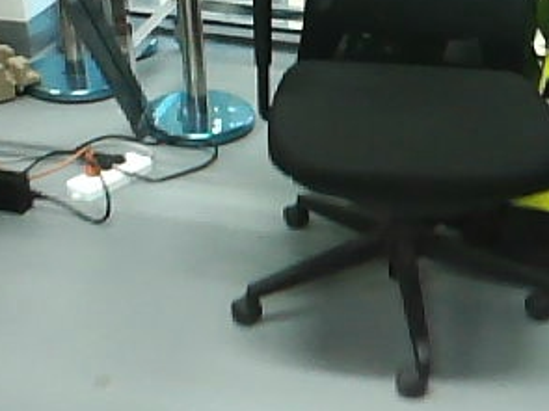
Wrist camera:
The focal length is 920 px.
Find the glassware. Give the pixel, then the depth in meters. No glassware in view, so I can't say.
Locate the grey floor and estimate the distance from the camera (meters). <60, 398>, 1.61 m
